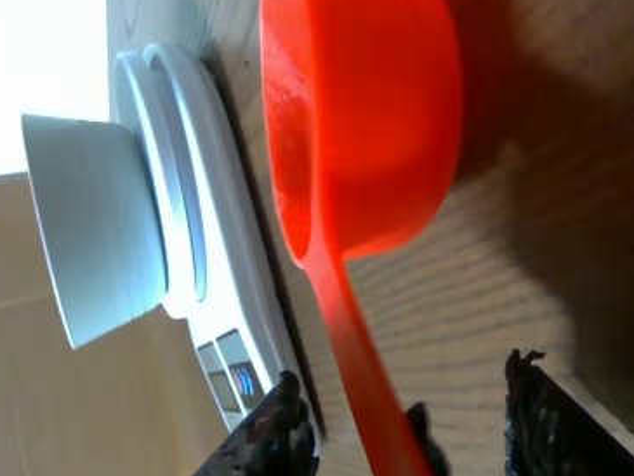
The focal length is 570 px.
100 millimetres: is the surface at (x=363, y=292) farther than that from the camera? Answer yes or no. Yes.
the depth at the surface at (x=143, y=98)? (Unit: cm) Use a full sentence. Seen from the camera, the surface at (x=143, y=98) lies at a depth of 25.6 centimetres.
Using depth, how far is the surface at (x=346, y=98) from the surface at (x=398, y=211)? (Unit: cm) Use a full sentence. A straight line from the surface at (x=346, y=98) to the surface at (x=398, y=211) would be 2.5 centimetres long.
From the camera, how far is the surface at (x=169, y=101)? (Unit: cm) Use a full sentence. In camera coordinates, the surface at (x=169, y=101) has a depth of 25.5 centimetres.
